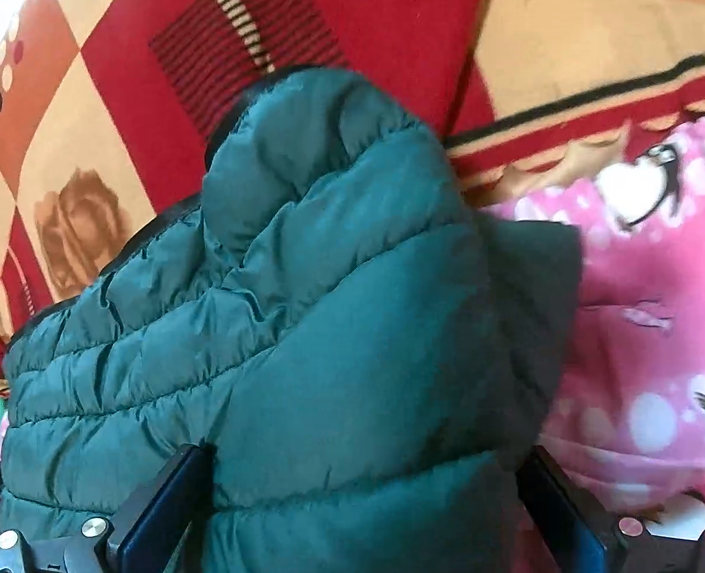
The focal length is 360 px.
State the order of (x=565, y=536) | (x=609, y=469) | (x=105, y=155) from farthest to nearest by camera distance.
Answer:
(x=105, y=155) → (x=609, y=469) → (x=565, y=536)

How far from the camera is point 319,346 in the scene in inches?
3.41

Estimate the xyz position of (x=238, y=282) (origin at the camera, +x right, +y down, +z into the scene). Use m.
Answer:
(-0.039, -0.002, 0.119)

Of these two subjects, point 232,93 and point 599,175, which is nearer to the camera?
point 599,175

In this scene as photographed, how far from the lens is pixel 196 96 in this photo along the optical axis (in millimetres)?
198

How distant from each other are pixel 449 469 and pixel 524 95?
170mm

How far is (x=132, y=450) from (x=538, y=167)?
0.22 m

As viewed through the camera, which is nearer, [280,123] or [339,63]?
[280,123]

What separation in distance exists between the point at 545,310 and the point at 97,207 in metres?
0.33

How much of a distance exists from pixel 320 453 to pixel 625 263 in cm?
14.1

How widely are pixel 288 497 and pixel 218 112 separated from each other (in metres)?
0.21

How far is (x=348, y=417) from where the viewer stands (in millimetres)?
74

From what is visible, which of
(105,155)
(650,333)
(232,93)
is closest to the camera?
(650,333)

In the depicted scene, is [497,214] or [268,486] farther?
[497,214]

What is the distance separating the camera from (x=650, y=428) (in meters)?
0.08

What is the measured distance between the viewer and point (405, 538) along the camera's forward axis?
0.192 feet

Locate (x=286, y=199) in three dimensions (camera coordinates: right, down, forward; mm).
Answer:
(-21, -29, 115)

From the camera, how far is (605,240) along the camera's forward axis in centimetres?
12.8

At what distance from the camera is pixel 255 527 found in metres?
0.08

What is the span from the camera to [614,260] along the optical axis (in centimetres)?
12.5

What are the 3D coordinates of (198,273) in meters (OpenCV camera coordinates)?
(-0.061, -0.007, 0.136)

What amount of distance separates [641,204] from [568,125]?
0.176 feet

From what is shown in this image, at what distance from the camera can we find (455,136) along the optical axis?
167 millimetres
